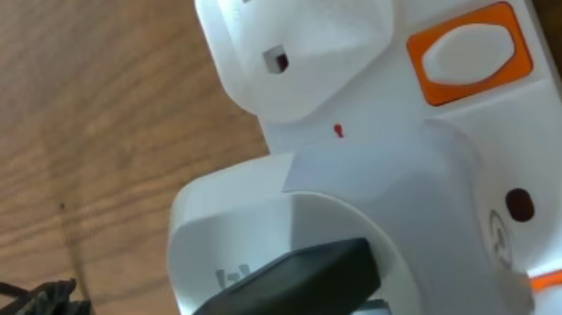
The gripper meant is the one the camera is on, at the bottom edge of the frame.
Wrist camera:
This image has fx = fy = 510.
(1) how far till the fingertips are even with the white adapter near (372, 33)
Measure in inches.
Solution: Something like 1.2in.
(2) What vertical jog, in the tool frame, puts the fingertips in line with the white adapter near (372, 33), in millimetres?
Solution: It's 44mm up in the gripper's frame.
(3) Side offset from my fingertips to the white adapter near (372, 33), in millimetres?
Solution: Maybe 13mm right.
